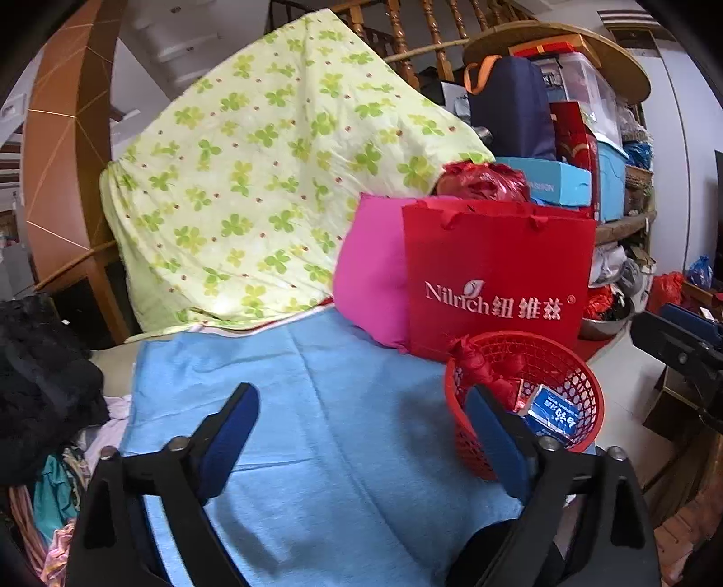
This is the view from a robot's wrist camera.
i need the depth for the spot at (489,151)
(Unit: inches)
24.8 in or so.
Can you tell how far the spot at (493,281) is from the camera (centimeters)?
Approximately 40.0 cm.
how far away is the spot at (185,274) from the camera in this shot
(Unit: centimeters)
Around 86.5 cm.
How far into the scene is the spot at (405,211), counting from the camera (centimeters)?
About 46.3 cm from the camera.
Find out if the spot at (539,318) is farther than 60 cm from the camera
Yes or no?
No
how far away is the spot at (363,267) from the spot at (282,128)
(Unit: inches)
Estimated: 29.7 in.
